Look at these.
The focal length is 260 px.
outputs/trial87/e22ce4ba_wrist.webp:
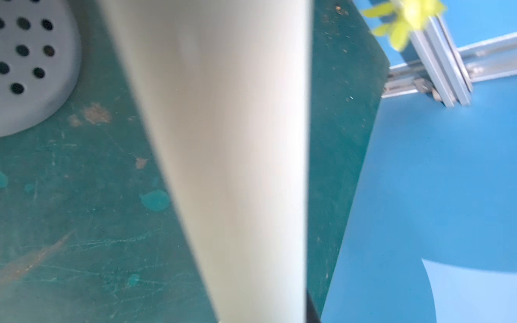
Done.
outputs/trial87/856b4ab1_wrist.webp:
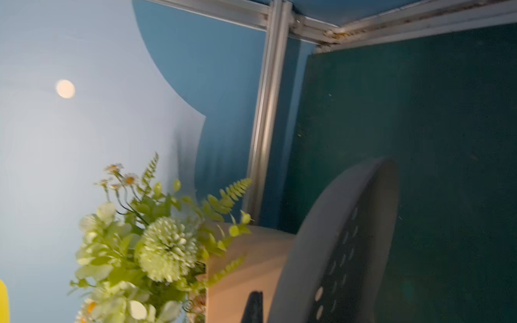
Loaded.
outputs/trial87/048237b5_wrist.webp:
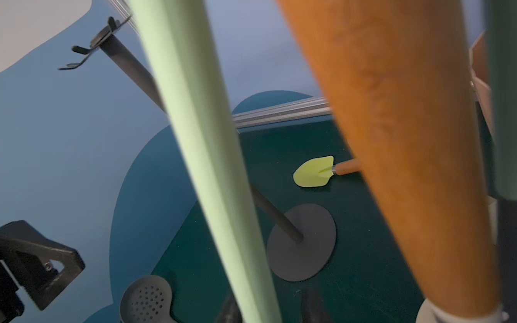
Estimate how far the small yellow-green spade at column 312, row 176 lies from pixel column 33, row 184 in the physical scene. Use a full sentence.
Taking depth into account, pixel column 33, row 184 and the small yellow-green spade at column 312, row 176 are 59.2 cm apart.
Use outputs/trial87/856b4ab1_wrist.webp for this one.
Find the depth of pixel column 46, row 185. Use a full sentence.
Pixel column 46, row 185 lies at roughly 43.7 cm from the camera.
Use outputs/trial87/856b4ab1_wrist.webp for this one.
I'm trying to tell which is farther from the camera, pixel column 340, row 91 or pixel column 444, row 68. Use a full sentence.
Checking pixel column 340, row 91 against pixel column 444, row 68, the farther from the camera turns out to be pixel column 340, row 91.
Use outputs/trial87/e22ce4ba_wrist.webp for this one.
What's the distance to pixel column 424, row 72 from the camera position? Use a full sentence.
The distance from the camera to pixel column 424, row 72 is 38.2 cm.
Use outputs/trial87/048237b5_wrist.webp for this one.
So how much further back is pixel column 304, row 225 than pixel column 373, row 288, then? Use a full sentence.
The range offset of pixel column 304, row 225 beyond pixel column 373, row 288 is 13.3 cm.
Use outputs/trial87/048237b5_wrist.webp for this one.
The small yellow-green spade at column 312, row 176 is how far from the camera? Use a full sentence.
The small yellow-green spade at column 312, row 176 is at a depth of 55.6 cm.
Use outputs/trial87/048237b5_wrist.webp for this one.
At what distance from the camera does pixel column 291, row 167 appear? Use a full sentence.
The camera is separated from pixel column 291, row 167 by 62.9 cm.
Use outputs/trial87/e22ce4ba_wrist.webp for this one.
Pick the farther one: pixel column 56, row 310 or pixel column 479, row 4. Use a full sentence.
Given pixel column 56, row 310 and pixel column 479, row 4, the farther one from the lens is pixel column 479, row 4.
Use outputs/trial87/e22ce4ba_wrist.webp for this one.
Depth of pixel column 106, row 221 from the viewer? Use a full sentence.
From the lens, pixel column 106, row 221 is about 17.9 cm away.
